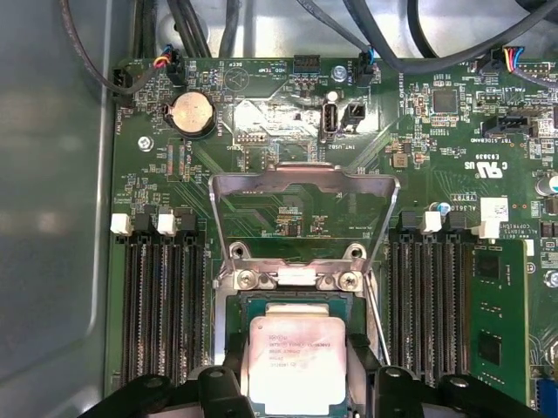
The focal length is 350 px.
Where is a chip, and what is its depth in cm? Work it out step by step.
Position in the image: (445, 97)
Endpoints: (433, 101), (457, 101)
Apparent size = 457 - 433 = 24 px
True size ≈ 1.2 cm
Distance from the camera = focal length × true size / apparent size = 350 × 1.2 / 24 = 17.5 cm
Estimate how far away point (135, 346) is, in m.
0.16
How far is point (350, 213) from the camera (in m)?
0.17
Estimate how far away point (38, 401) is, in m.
0.12
